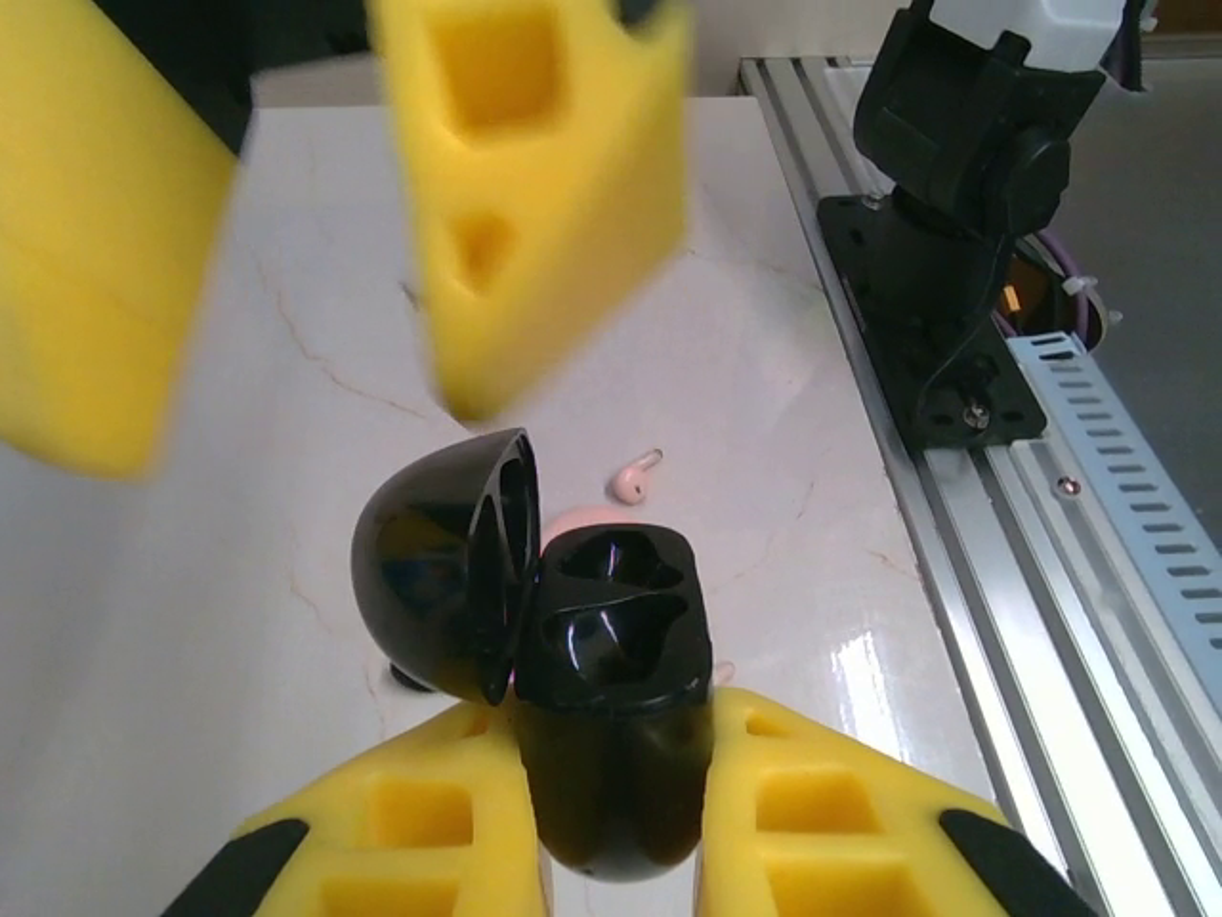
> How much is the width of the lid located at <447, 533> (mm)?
My estimate is 22 mm.
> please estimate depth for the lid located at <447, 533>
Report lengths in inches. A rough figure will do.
Maybe 3 in.
